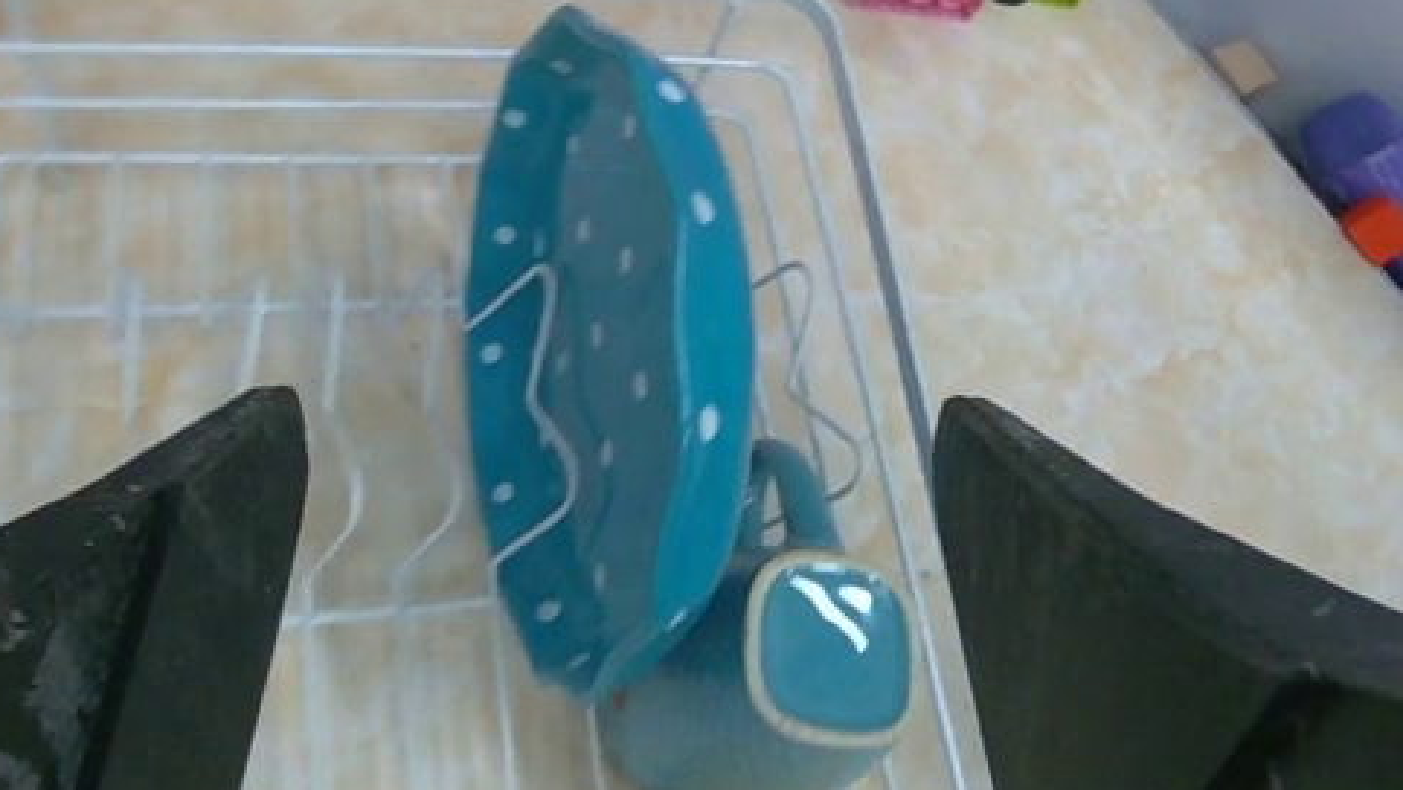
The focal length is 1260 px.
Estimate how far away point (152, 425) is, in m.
0.439
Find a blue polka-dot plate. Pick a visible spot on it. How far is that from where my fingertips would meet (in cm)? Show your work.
Where the fingertips would meet: at (610, 431), depth ≈ 14.9 cm
Blue polka-dot plate: at (611, 274), depth ≈ 35.9 cm
Forward = object depth − fingertip depth = 35.9 − 14.9 = 21.0 cm
Right of the fingertips ≈ 0.0 cm
Down from the fingertips ≈ -1.7 cm
Total distance = √(forward² + right² + down²) = √(21.0² + 0.0² + (-1.7)²) = 21.1 cm
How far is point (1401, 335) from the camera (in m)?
0.602
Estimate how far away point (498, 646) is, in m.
0.436
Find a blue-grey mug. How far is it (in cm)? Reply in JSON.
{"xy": [747, 730], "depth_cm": 32.6}
